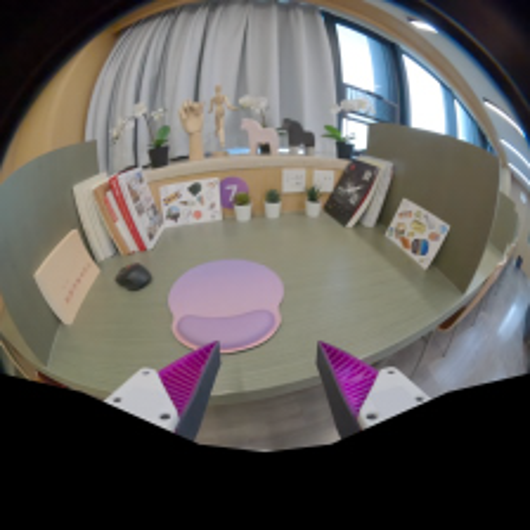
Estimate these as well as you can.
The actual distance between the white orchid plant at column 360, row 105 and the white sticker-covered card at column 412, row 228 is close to 49.3cm.
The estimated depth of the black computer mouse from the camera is 39.9cm.
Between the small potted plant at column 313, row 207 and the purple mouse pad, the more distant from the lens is the small potted plant.
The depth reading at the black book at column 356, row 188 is 63.9cm.
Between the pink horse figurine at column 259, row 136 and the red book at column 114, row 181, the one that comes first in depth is the red book.
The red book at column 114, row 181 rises 23.5cm from the tabletop.
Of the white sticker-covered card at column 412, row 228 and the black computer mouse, the white sticker-covered card is taller.
